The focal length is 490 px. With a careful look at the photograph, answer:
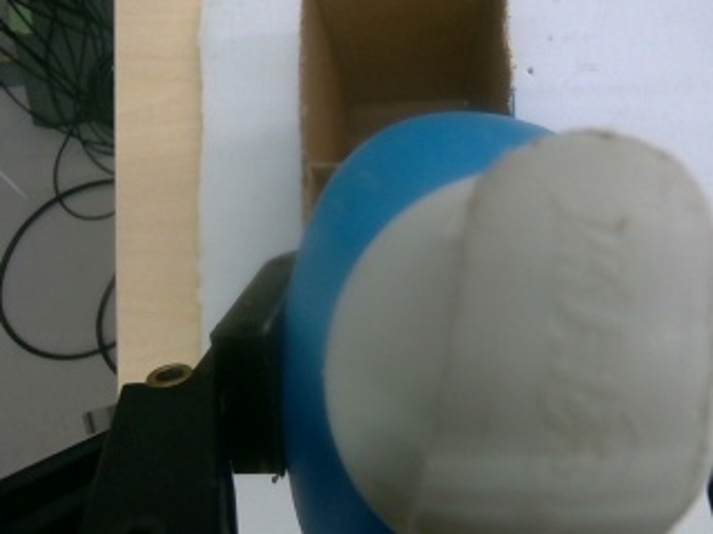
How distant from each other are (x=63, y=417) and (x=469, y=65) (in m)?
1.26

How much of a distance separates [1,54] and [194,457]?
158.0 centimetres

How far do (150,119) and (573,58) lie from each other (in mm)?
369

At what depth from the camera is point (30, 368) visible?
1.22 metres

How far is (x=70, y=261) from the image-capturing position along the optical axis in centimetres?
122.8

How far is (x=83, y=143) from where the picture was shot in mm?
1243

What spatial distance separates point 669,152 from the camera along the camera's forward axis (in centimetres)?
36.0

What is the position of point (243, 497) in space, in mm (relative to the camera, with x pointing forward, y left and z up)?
(386, 87, -180)

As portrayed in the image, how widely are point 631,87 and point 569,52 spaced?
5.8cm

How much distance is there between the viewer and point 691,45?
36.5 centimetres

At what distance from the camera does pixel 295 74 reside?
1.357 ft

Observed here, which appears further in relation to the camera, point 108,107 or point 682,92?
point 108,107

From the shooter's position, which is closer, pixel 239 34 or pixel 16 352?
pixel 239 34

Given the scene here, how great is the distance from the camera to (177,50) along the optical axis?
449mm

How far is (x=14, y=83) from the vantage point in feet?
4.18

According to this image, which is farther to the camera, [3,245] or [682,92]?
[3,245]

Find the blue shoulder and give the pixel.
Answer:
[375, 223]

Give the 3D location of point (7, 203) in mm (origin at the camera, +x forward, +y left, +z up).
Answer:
(1264, 850, 156)
